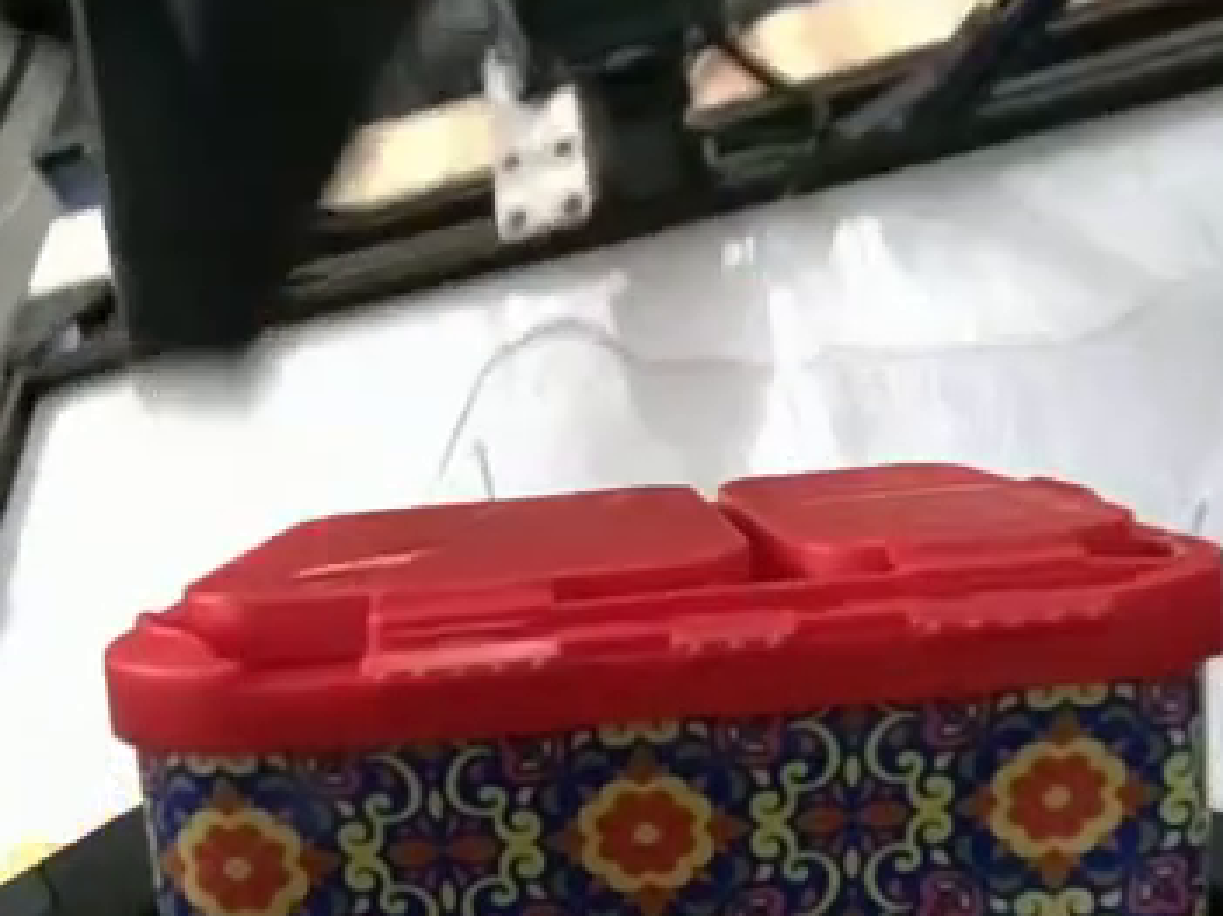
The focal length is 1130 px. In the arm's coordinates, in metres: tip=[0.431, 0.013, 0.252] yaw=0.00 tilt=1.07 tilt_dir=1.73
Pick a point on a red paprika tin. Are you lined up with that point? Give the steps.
Red paprika tin: pixel (677, 820)
Going straight down, the gripper lands at: (662, 784)
Error right in the image: about 0.008 m
Error up in the image: about -0.026 m
Image right, in the arm's axes = (cos(yaw), sin(yaw)) = (cos(0.00), sin(0.00)) = (1.000, 0.000)
Image up, in the arm's axes = (-sin(yaw), cos(yaw)) = (0.000, 1.000)
Move = error right * image right + error up * image up = 0.008 * (1.000, 0.000) + (-0.026) * (0.000, 1.000) = (0.008, -0.026) m
New position = tip + move = (0.431, 0.013) + (0.008, -0.026) = (0.439, -0.013) m
Length of the move = sqrt(0.008^2 + (-0.026)^2) = 0.027 m
Lined up (within 0.02 m)? 0.027 >= 0.02, so no
